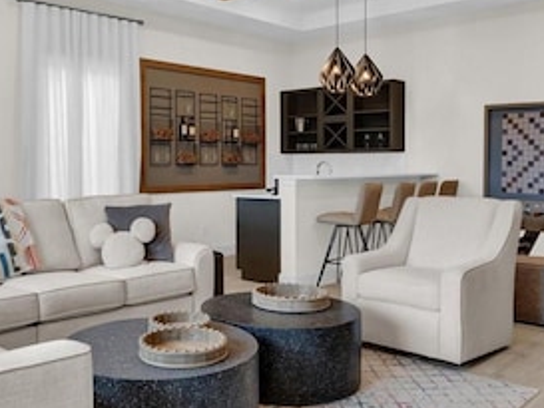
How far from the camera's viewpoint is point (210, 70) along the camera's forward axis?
700 cm

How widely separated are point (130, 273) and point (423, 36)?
15.5 feet

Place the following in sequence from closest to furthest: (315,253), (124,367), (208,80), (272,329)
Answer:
1. (124,367)
2. (272,329)
3. (315,253)
4. (208,80)

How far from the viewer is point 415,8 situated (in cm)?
653

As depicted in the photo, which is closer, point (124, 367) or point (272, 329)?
point (124, 367)

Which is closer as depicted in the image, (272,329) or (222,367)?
(222,367)

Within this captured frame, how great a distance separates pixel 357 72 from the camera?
6160 millimetres

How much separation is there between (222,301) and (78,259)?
1213mm

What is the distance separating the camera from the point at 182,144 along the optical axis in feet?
22.1

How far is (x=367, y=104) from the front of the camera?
743cm

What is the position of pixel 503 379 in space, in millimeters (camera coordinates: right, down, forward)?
(1179, 906, 3549)

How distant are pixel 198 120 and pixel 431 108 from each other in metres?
2.56

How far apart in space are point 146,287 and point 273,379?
123 centimetres

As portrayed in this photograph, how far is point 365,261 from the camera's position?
404cm

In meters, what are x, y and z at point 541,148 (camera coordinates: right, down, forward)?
(2.59, -0.56, 6.59)

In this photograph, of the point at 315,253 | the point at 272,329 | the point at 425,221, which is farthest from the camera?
the point at 315,253

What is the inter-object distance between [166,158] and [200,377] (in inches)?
177

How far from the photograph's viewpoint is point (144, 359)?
7.98ft

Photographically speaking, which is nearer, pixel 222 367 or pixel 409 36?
pixel 222 367

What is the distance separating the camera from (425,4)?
644cm

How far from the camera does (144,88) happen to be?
6.27 meters

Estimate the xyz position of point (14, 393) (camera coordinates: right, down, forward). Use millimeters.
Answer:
(-699, 513, 1669)

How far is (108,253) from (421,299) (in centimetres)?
192
